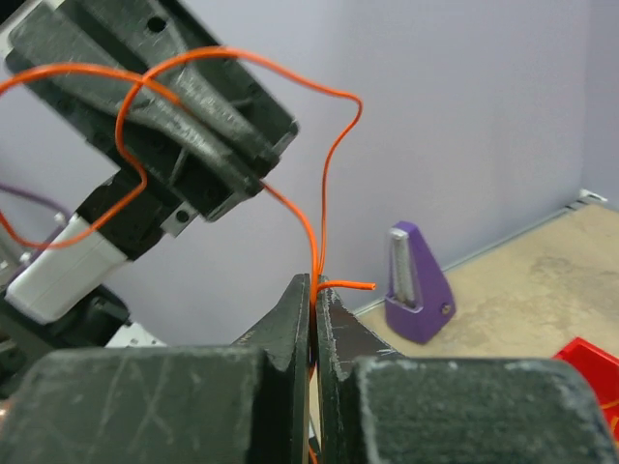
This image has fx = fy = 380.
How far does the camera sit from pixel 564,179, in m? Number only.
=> 0.836
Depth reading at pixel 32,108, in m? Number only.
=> 0.530
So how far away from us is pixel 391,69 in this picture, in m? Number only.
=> 0.633
